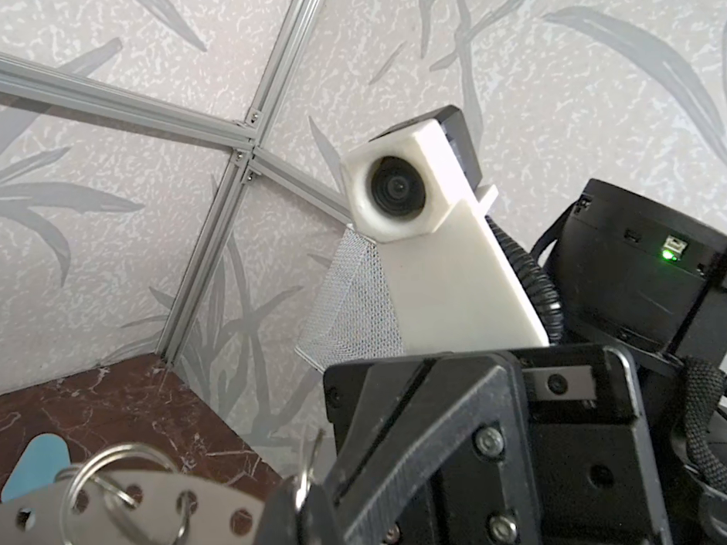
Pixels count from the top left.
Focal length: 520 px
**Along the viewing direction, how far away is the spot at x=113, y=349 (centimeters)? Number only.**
80.6

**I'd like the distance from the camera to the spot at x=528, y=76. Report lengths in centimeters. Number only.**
66.5

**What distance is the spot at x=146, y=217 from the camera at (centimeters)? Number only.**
72.9

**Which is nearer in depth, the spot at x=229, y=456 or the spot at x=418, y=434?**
spot at x=418, y=434

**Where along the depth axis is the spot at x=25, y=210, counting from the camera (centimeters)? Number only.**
56.1

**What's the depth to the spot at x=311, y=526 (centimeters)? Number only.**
8.5

